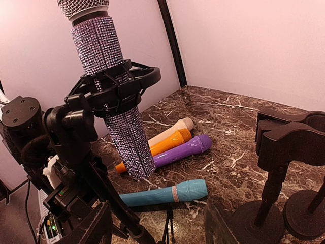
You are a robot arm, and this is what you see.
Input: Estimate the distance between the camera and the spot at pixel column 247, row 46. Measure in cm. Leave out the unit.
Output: 55.8
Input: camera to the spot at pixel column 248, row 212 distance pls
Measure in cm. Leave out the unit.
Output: 26.5
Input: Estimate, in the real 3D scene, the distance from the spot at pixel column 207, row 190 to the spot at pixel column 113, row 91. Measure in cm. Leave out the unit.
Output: 28.2
